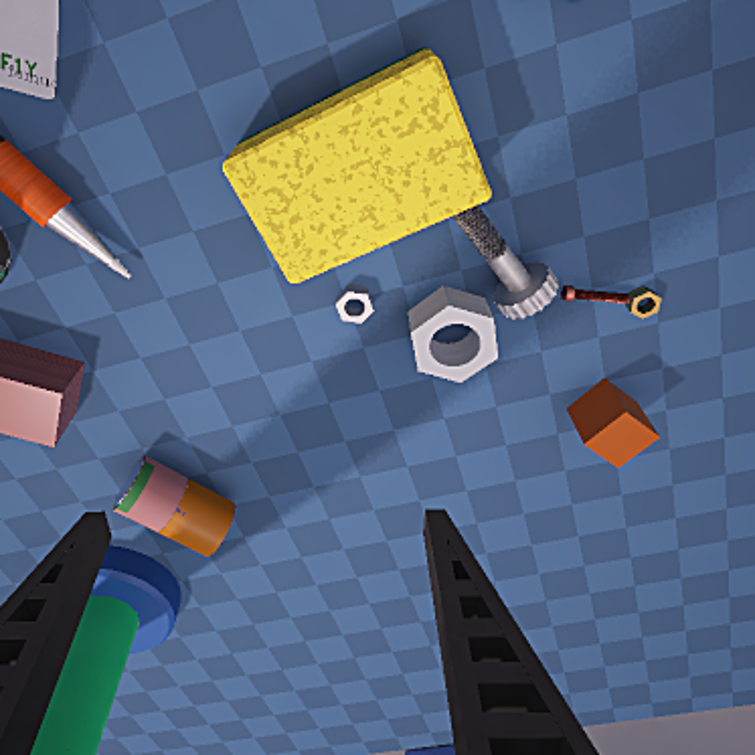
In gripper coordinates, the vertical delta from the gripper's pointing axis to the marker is 1.6 centimeters up.
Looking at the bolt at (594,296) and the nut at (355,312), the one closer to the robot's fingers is the nut.
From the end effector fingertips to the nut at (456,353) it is 18.9 centimeters.
